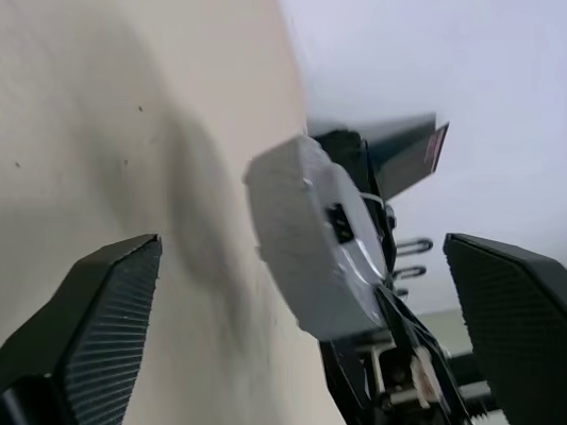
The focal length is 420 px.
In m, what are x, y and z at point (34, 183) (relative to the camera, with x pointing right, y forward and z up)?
(-0.070, 0.114, 0.008)

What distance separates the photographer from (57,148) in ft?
0.41

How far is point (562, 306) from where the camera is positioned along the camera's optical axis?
0.07m

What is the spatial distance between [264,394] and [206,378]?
0.305 ft

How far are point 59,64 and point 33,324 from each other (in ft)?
0.34

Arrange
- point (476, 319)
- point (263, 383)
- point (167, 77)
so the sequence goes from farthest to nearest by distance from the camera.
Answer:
point (263, 383), point (167, 77), point (476, 319)

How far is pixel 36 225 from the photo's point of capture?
0.11 meters

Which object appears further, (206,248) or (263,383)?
(263,383)

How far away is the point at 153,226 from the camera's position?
0.570ft

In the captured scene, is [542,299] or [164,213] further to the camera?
[164,213]

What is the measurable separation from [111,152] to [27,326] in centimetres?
10.5

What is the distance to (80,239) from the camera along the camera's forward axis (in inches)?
5.03

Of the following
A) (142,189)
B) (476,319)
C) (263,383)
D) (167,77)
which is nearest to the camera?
(476,319)

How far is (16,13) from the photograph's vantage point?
0.390 feet

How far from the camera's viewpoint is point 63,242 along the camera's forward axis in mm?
121

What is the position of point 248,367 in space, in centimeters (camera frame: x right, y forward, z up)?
(-2.2, 25.4, -9.5)

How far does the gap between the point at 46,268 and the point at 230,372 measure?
138 mm

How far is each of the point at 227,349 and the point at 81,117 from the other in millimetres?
143

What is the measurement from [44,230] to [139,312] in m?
0.05

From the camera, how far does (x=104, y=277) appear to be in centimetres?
7.0

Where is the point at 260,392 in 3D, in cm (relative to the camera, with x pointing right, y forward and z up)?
(-1.5, 26.7, -11.6)

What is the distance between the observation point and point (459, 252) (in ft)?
0.33

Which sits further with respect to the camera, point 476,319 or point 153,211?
point 153,211
